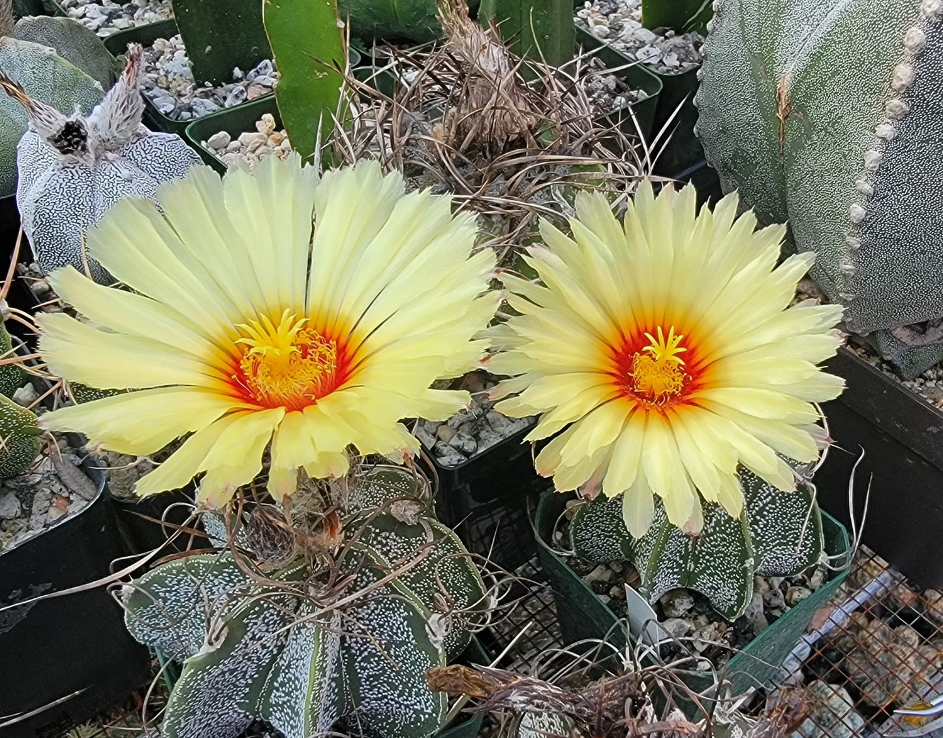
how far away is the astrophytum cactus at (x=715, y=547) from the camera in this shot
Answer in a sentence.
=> Its depth is about 0.315 meters.
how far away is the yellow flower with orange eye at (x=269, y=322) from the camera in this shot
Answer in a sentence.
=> Its depth is about 0.293 meters.
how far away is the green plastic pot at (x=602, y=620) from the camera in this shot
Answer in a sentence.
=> Its depth is about 0.340 meters.
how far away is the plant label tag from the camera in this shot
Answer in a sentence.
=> Its depth is about 0.319 meters.
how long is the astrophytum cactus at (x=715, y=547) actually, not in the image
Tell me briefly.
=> Probably 0.056 meters.
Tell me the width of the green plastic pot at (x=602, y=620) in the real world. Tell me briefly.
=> Just about 0.062 meters.
